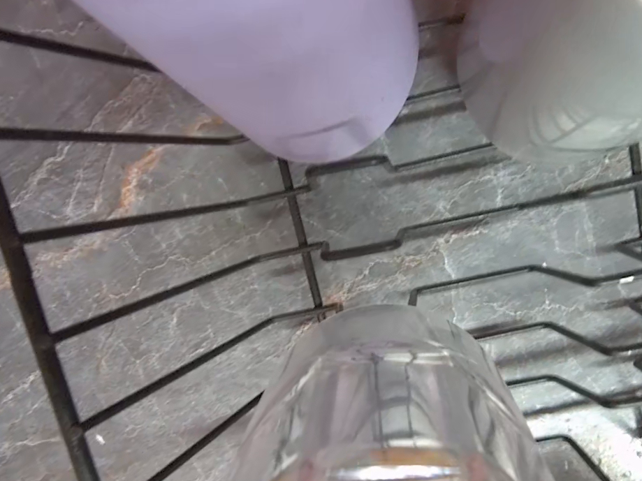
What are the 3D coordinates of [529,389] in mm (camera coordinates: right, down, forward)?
(106, 71, 221)

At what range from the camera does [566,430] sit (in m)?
0.22

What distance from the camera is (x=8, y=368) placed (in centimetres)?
26.9

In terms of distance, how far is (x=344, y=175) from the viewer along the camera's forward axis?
0.23 meters

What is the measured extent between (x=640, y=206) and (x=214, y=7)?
20.8 centimetres

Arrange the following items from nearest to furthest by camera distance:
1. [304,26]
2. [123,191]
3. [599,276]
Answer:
[304,26], [599,276], [123,191]

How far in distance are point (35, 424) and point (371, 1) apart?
0.870 ft

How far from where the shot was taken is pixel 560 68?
0.12m

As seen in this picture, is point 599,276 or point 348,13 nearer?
point 348,13

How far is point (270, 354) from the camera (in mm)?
243

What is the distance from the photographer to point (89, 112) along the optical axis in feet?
0.83

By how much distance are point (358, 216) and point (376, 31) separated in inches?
4.07

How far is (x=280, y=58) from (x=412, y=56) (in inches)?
3.46

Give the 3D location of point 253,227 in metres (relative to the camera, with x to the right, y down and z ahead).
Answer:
(-0.031, -0.005, 0.240)

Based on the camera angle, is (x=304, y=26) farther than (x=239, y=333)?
No

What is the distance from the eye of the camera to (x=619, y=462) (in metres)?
0.22

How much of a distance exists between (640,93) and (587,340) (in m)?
0.14

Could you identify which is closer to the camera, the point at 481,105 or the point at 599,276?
the point at 481,105

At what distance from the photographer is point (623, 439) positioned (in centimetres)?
21.5

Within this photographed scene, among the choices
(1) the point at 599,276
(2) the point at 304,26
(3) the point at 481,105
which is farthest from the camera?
(1) the point at 599,276

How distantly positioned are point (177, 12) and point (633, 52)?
0.305 feet

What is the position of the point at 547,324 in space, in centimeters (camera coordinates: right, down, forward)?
(11.2, 3.9, 21.6)

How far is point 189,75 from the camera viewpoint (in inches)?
4.58
